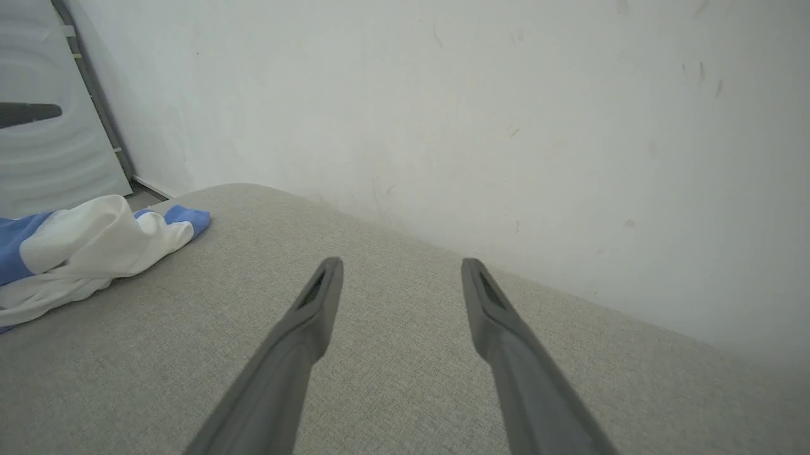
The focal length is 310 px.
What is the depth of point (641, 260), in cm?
37.0
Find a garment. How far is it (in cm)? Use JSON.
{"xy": [91, 244], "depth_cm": 26.9}
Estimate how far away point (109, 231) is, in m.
0.274
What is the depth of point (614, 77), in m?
0.308
